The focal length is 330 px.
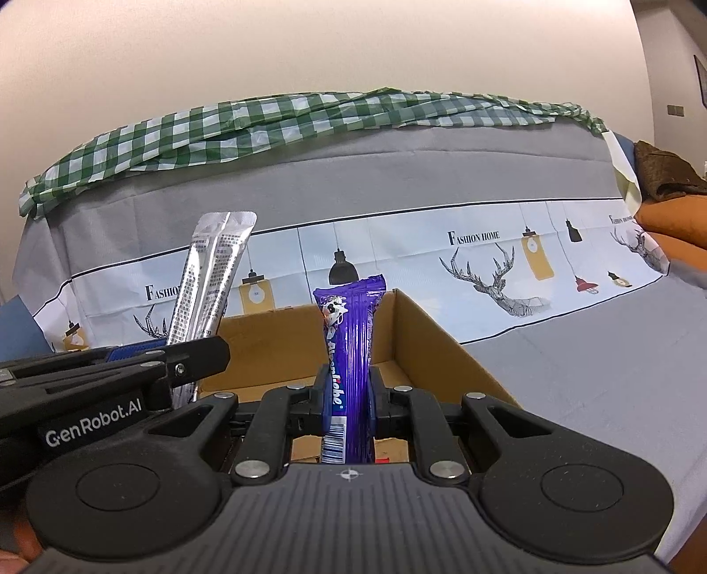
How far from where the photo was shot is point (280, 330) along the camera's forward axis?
1.266 ft

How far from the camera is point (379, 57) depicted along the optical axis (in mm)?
691

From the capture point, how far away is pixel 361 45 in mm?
671

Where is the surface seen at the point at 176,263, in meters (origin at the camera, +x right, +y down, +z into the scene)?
(-0.331, -0.063, 0.564)

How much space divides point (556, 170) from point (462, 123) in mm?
322

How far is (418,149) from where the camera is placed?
25.29 inches

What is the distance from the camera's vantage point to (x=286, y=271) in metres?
0.604

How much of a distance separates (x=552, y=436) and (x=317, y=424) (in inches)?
2.56

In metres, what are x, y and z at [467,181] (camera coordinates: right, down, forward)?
(0.261, -0.257, 0.674)

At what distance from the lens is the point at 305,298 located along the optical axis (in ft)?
1.986

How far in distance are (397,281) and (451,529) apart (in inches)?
23.85

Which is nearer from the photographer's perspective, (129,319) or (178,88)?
(129,319)

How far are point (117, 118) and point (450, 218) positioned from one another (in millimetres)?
845

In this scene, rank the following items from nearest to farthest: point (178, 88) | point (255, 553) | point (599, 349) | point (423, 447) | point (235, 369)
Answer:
point (255, 553) → point (423, 447) → point (235, 369) → point (599, 349) → point (178, 88)

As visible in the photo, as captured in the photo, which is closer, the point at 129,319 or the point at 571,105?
the point at 129,319

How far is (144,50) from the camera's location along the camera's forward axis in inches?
21.02

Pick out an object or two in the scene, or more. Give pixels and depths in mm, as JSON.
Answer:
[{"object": "purple candy bar", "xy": [351, 349], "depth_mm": 140}, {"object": "open cardboard box", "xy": [424, 336], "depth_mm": 345}]

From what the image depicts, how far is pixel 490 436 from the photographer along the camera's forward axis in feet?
0.219
